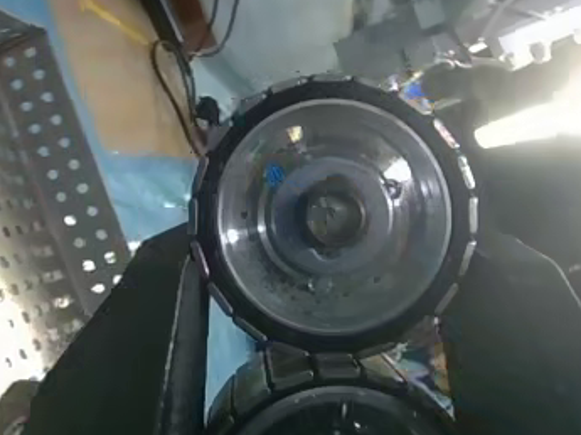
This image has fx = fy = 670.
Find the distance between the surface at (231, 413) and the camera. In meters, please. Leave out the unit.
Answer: 0.077
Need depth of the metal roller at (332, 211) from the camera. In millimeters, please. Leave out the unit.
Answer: 83
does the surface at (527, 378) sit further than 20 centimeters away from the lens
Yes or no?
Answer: No.
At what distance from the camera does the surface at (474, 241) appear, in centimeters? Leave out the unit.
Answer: 7.9
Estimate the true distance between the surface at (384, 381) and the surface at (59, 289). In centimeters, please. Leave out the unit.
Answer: 31.0
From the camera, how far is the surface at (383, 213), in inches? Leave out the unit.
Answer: 3.2
